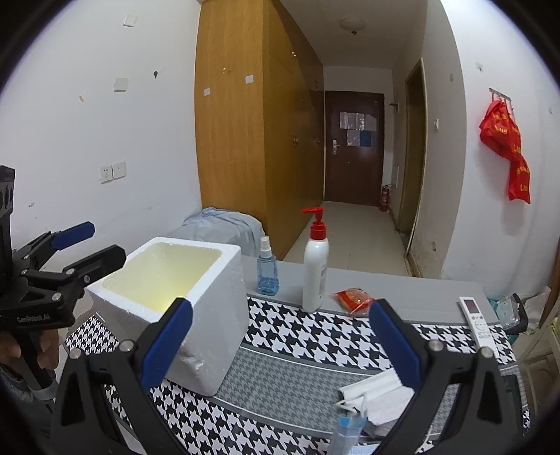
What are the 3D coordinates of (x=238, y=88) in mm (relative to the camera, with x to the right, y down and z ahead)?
(-286, -1026, 1188)

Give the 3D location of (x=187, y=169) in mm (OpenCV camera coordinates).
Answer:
(-700, -513, 1446)

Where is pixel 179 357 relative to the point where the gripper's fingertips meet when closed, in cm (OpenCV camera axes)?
(-10.8, 9.1, 5.6)

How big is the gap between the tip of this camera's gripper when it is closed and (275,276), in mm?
324

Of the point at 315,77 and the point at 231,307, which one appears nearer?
the point at 231,307

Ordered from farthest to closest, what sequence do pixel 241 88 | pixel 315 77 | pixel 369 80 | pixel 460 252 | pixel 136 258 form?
pixel 369 80 > pixel 315 77 > pixel 241 88 > pixel 460 252 > pixel 136 258

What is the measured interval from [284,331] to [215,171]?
4.693ft

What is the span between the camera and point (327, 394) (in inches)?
9.32

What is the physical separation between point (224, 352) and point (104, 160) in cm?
116.6

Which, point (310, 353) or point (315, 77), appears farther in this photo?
point (315, 77)

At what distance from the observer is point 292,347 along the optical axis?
32.4 cm

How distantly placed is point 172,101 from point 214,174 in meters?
0.665

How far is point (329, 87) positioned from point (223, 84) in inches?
104.52

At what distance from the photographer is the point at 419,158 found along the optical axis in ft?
6.765

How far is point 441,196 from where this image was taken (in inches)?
47.38

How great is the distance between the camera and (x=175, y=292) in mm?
363

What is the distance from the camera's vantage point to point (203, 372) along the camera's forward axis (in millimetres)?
206

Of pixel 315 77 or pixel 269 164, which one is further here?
pixel 315 77

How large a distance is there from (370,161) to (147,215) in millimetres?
3405

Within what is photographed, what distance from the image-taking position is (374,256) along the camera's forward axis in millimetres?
2050

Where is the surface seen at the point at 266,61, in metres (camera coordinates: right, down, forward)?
(-0.094, -1.206, 1.096)

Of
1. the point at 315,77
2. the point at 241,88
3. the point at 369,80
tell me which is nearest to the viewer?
the point at 241,88

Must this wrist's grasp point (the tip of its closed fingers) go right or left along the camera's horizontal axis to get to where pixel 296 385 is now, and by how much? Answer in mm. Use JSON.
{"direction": "right", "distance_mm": 22}

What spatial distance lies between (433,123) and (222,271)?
1.918 m

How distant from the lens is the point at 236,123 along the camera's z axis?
1306 millimetres

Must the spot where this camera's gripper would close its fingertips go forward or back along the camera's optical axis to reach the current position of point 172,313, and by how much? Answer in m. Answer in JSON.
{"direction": "back", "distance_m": 0.041}

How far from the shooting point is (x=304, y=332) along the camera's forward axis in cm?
35.3
